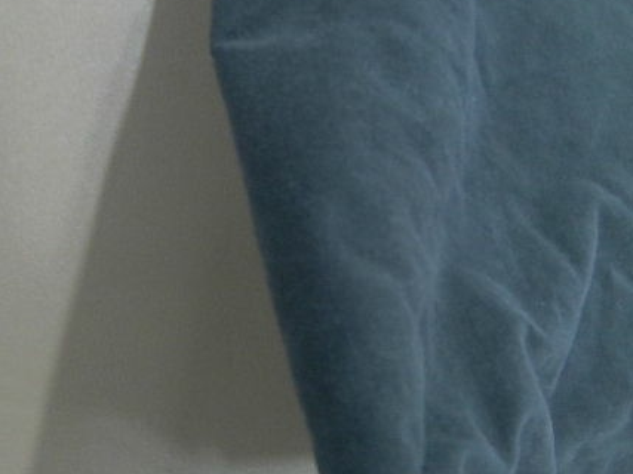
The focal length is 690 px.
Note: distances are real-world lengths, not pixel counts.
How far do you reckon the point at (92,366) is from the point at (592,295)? Best guess: 16.7 cm.
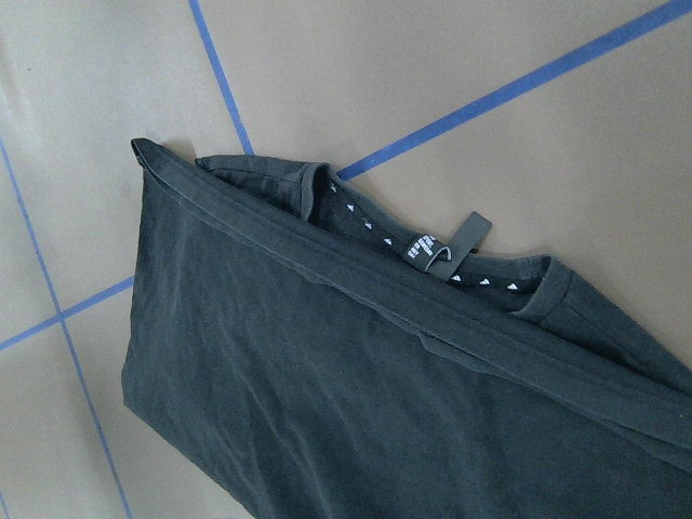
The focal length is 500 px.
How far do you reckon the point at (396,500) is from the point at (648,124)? Best guess: 33.2 cm.
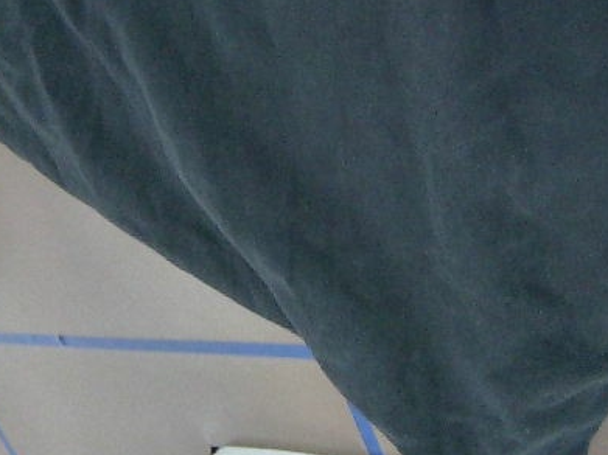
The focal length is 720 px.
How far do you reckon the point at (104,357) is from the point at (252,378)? Best guess: 12.9 cm.
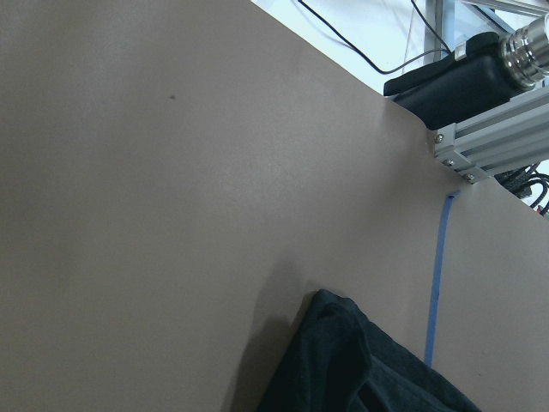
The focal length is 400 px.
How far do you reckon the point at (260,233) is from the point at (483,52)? Best guess: 26.0 cm.
